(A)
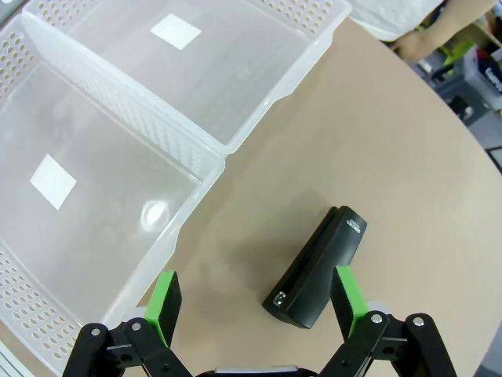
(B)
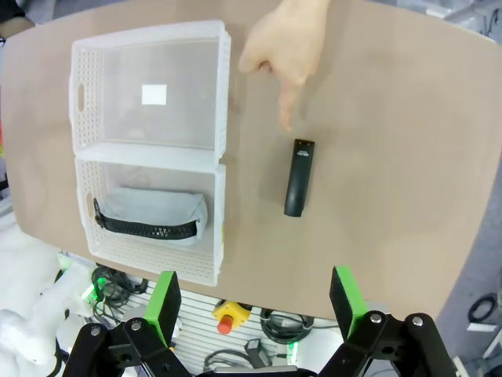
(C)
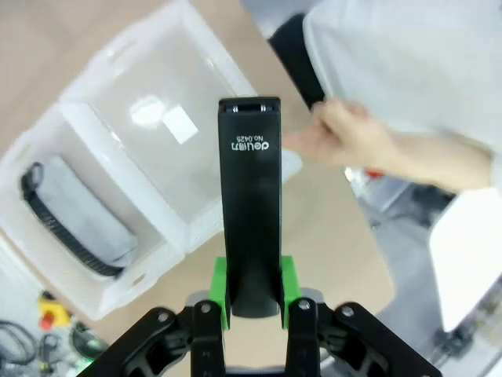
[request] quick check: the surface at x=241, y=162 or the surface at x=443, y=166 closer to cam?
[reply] The surface at x=241, y=162
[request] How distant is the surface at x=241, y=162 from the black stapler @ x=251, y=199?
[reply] 1.7 cm
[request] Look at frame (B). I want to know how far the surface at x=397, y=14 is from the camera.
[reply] 34.0 cm
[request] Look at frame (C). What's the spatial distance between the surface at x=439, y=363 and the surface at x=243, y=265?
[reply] 386.6 cm
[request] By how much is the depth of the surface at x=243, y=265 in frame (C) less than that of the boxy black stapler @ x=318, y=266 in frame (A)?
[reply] 8.9 cm
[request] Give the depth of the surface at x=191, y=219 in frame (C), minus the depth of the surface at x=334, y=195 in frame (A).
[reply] 17.9 cm
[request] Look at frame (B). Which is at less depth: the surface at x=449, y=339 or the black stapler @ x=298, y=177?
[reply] The black stapler @ x=298, y=177
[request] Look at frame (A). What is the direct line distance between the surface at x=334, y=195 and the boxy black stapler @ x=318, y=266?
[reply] 8.7 cm
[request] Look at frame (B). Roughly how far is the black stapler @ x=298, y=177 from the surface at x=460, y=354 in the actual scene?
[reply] 225.0 cm
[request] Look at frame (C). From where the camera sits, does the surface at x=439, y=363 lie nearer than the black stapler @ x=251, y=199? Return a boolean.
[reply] False
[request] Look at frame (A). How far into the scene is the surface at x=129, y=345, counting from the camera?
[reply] 8.5 cm
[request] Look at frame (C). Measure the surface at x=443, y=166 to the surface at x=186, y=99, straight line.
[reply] 37.1 cm
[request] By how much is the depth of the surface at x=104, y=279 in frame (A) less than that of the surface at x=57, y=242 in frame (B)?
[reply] 42.4 cm
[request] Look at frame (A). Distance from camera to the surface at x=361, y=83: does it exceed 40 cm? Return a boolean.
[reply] False
